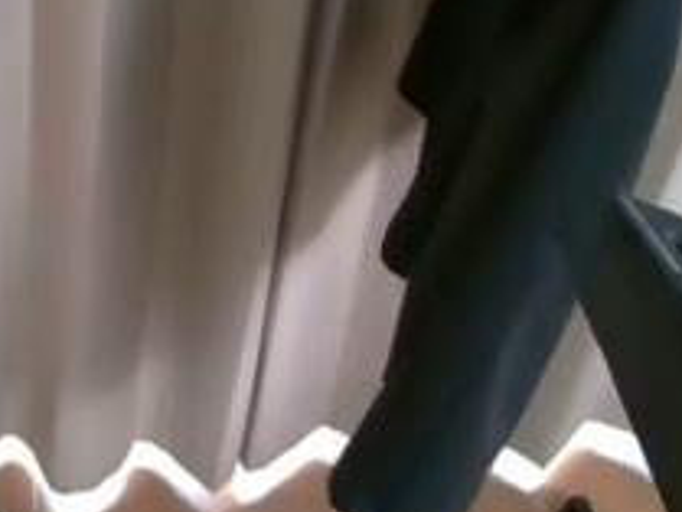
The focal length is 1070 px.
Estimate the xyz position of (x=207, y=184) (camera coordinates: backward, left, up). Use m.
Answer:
(-1.065, 0.138, 0.073)

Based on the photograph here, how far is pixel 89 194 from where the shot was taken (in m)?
1.024

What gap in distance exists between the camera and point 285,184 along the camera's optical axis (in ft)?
3.482

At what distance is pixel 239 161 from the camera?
103.2 centimetres

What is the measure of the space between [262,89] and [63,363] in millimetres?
404

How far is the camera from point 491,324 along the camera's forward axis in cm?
56.7

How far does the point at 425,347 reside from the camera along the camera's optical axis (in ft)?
1.900

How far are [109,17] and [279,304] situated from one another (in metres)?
0.386

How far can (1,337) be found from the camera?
45.92 inches

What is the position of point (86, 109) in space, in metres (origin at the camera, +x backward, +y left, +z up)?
(-0.969, 0.238, 0.138)

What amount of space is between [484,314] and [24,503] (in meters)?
0.924

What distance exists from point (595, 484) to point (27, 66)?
972 mm

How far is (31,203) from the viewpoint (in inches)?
41.43

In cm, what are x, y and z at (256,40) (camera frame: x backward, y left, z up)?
(-95.5, 8.0, 19.1)

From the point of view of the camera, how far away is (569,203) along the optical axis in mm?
545

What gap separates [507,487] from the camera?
1.492 meters
